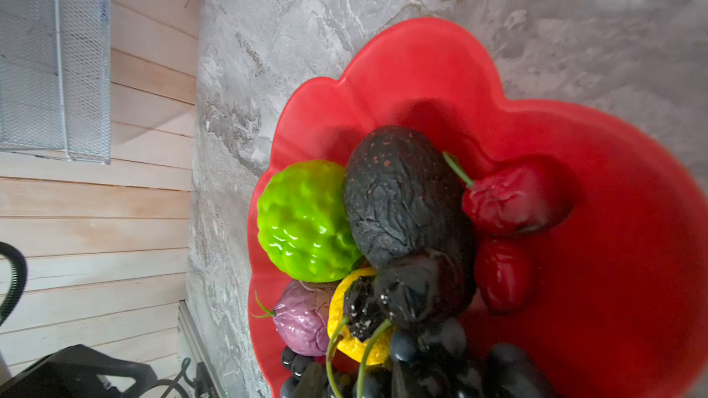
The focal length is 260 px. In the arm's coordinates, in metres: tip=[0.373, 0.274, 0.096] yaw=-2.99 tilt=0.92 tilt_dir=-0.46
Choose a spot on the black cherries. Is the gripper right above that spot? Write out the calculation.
Black cherries: at (415, 286)
Spot straight below the gripper: (397, 351)
Error right in the image ≈ 0.013 m
Error up in the image ≈ 0.029 m
Image right, in the arm's axes = (cos(yaw), sin(yaw)) = (cos(-2.99), sin(-2.99)) = (-0.989, -0.151)
Image up, in the arm's axes = (-sin(yaw), cos(yaw)) = (0.151, -0.989)
Move = error right × image right + error up × image up = 0.013 × (-0.989, -0.151) + 0.029 × (0.151, -0.989) = (-0.008, -0.031) m
Target = tip + move = (0.373, 0.274) + (-0.008, -0.031) = (0.365, 0.243) m
Distance to move = √((-0.008)² + (-0.031)²) = 0.032 m
Lined up (within 0.02 m)? 0.032 ≥ 0.02, so no
